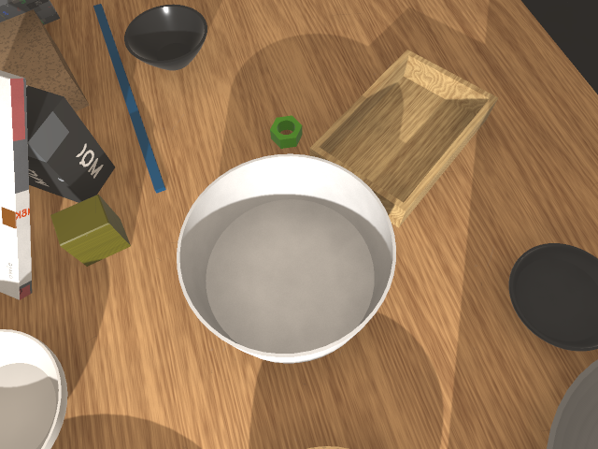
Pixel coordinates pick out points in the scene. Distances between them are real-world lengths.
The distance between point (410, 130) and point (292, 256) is 6.5 in.
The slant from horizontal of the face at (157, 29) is 53°.
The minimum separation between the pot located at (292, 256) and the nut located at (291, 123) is 2.1 in.
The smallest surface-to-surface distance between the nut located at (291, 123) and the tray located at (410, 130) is 0.9 in.
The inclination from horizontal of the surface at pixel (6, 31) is 0°.
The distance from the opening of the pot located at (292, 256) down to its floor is 2.2 in.
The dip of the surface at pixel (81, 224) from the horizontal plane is 0°.
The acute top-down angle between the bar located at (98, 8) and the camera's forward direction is 20°.
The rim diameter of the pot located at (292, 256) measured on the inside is 5.6 in.
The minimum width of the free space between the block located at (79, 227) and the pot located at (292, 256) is 2.5 in.
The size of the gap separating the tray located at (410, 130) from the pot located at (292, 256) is 0.7 in.
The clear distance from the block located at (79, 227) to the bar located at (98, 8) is 1.5 in.
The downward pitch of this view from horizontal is 64°.
